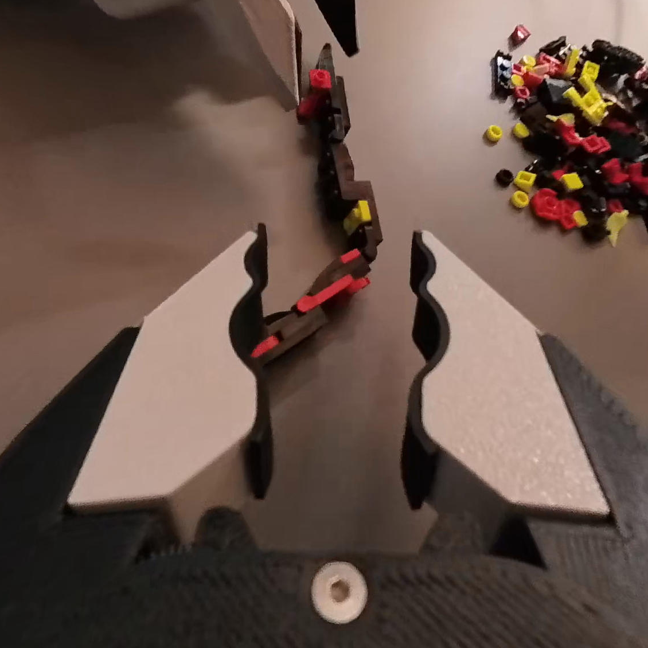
Checking: how far is the spot at (486, 10) from my camera right now?
Answer: It's 24.2 centimetres away.
Not the pixel distance, the real one: how far is the spot at (555, 353) from the spot at (96, 408)?
Answer: About 8.2 centimetres, straight-line.
For this image, determine the depth of the spot at (555, 353).
Answer: Around 8.7 centimetres.
